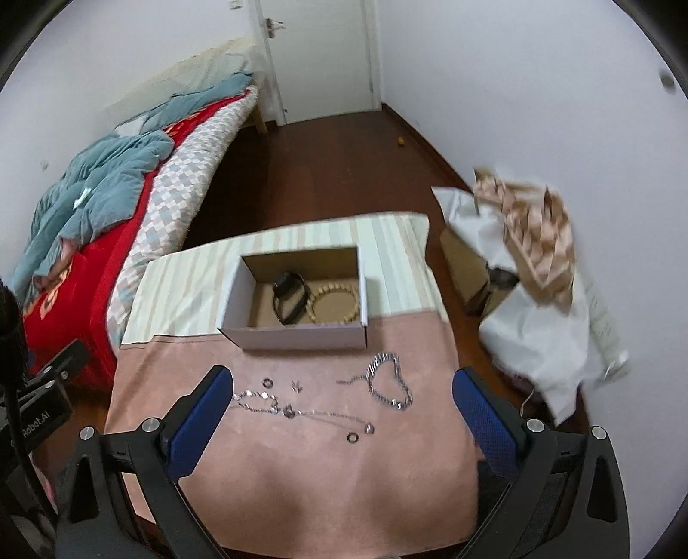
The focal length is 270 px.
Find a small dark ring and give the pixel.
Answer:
(268, 382)

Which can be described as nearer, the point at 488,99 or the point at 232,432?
the point at 232,432

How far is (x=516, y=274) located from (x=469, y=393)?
714 millimetres

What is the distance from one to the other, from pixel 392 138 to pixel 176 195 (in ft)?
4.90

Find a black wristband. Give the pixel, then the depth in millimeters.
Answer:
(289, 297), 398 millimeters

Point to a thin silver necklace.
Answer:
[290,413]

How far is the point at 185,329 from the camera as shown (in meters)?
0.38

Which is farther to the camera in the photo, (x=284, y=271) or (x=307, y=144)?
(x=307, y=144)

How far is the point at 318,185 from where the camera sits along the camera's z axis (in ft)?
4.33

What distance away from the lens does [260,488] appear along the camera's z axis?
0.25 m

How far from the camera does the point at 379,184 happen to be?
1277 mm

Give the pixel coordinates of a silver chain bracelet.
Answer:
[389, 383]

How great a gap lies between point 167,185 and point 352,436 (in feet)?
2.73

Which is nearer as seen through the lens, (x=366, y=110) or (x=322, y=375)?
(x=322, y=375)

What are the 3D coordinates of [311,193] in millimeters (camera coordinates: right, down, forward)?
(-154, -504, 1286)

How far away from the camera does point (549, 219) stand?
0.58 metres

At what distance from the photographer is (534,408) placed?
0.59 meters

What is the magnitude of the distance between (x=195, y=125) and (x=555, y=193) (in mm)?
1520

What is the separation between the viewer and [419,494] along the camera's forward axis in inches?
9.02

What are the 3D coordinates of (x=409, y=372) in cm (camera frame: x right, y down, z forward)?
(8.5, 10.1, 31.8)

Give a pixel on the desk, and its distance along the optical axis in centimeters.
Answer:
[400, 241], 43.9 centimeters

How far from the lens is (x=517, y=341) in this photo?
590 mm

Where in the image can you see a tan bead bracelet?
(336, 303)
